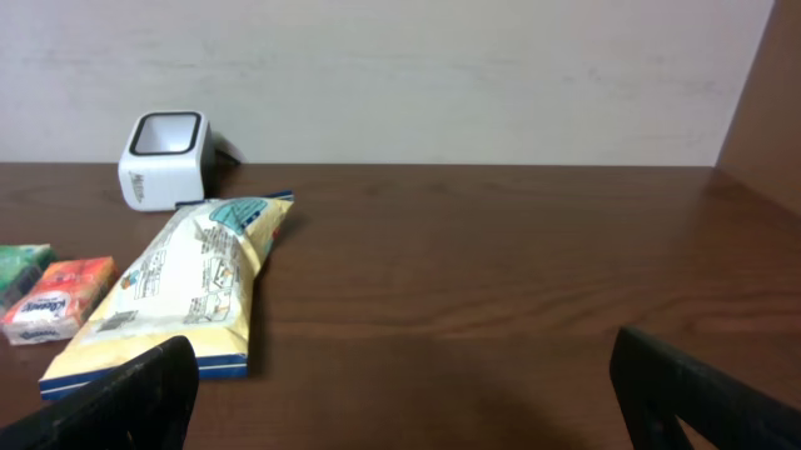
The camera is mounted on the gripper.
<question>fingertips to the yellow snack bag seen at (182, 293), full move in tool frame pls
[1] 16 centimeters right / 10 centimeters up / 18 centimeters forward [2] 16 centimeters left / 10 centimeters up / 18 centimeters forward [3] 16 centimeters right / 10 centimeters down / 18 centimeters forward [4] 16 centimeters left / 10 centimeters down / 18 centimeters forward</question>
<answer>4</answer>
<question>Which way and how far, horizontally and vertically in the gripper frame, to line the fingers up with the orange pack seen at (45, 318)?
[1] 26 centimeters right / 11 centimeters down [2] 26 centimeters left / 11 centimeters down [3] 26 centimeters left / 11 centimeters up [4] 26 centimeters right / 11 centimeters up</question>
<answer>2</answer>
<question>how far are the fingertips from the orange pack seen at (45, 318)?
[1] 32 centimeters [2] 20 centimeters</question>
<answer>1</answer>
